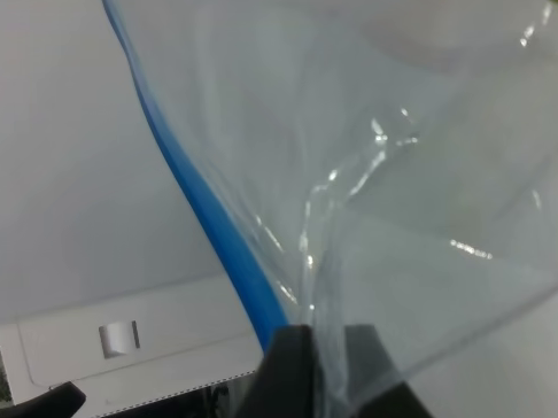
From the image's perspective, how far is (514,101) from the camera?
0.287m

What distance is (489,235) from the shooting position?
11.91 inches

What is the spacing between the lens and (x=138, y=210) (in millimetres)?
844

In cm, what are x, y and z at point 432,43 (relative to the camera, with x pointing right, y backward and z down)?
(7.2, -32.4, -7.8)

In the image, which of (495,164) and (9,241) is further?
(9,241)

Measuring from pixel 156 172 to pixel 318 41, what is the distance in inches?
18.63

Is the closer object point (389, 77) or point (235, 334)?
point (389, 77)

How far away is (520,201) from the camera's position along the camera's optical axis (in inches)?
11.32

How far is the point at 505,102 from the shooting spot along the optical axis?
29.1 cm

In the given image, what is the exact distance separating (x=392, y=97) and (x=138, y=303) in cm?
81.3

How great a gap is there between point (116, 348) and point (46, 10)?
0.591 metres

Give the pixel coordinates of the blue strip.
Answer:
(210, 223)

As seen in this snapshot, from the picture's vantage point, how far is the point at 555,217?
27.5cm

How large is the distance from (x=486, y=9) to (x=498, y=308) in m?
0.131

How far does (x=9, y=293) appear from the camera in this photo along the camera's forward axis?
866mm

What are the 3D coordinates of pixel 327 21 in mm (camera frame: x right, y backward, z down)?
(27, -375, -102)

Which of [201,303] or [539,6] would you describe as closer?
[539,6]

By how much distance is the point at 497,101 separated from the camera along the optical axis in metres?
0.295
